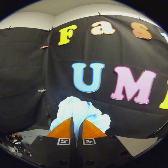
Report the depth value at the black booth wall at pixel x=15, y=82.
I'd say 63.5 centimeters.
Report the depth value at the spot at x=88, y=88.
I'd say 73.2 centimeters.
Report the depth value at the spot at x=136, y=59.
I'd say 47.2 centimeters.
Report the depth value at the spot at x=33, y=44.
I'd say 74.4 centimeters.
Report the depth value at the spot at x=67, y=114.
I'd say 13.7 centimeters.
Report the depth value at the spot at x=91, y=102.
I'd say 74.1 centimeters.
